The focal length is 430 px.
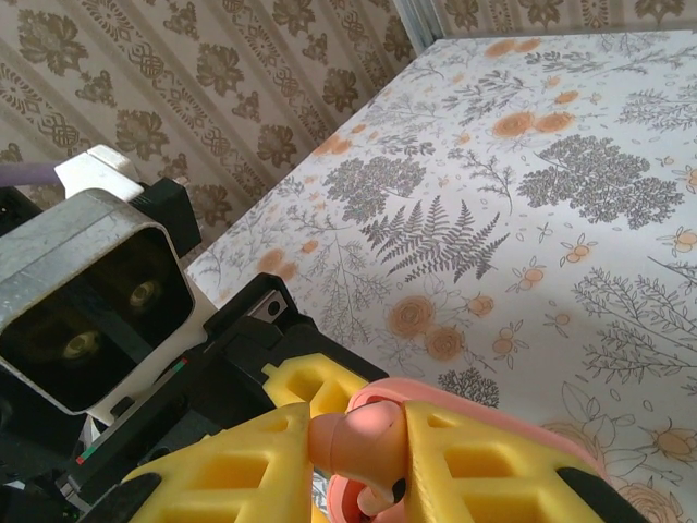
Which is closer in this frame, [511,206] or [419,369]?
[419,369]

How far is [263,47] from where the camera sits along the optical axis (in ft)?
2.020

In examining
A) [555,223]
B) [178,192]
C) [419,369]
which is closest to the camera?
[178,192]

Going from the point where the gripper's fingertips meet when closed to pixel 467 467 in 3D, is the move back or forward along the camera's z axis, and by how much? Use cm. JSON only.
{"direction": "back", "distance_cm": 2.1}

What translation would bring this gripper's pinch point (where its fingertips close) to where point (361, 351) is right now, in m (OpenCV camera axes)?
(0.006, 0.038, 0.256)

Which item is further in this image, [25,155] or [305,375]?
[25,155]

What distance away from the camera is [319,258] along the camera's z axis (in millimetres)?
458

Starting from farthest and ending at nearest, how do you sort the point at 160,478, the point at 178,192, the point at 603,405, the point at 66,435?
the point at 603,405, the point at 66,435, the point at 178,192, the point at 160,478

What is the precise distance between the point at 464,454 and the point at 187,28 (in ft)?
2.103

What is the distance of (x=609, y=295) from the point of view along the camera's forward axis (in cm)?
27.5

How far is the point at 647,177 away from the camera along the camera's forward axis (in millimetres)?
317

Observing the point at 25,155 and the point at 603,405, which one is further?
the point at 25,155

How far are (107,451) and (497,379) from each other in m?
0.229

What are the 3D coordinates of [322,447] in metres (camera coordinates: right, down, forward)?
(-0.005, 0.035, 0.081)

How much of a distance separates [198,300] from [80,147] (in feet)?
1.707

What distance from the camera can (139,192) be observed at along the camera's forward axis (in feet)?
0.388

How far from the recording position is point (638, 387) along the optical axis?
0.234 m

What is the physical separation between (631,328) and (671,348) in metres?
0.022

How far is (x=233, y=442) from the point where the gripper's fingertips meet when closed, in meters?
0.030

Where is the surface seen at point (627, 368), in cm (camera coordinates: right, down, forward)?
(15.9, 6.2, 24.2)

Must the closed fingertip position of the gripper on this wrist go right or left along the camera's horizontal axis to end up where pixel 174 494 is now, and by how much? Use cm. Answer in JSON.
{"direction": "left", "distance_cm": 2.6}

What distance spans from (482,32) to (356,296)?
0.503 m

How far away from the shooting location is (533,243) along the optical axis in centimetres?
33.1

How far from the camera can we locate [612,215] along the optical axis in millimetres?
311

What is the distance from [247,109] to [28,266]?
0.603 meters

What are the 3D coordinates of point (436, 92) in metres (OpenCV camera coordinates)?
(0.113, -0.226, 0.566)

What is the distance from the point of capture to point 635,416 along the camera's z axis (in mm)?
226
